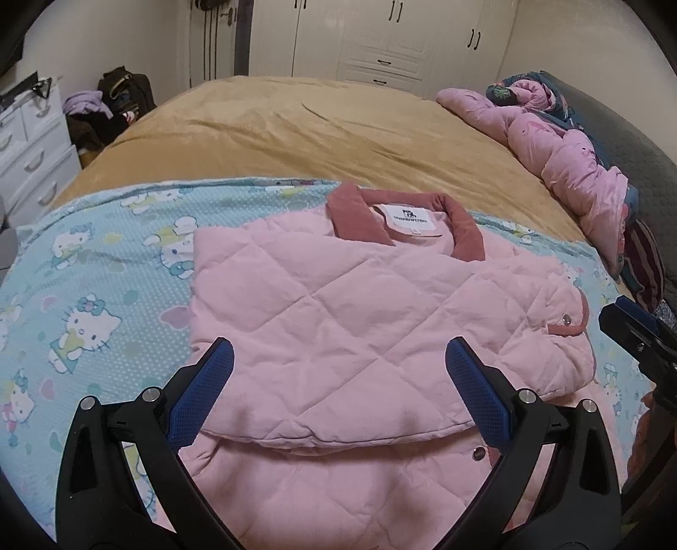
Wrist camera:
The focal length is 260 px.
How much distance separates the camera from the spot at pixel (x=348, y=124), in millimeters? 659 mm
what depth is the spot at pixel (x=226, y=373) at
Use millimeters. 101 mm
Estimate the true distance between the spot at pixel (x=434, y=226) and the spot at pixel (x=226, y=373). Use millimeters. 335 mm
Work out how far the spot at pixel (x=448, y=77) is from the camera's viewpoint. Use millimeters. 1813 mm
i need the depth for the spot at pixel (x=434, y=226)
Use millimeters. 356 mm
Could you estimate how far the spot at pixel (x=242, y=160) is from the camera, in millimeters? 446 mm
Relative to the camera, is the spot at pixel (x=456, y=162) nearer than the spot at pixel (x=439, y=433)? nope
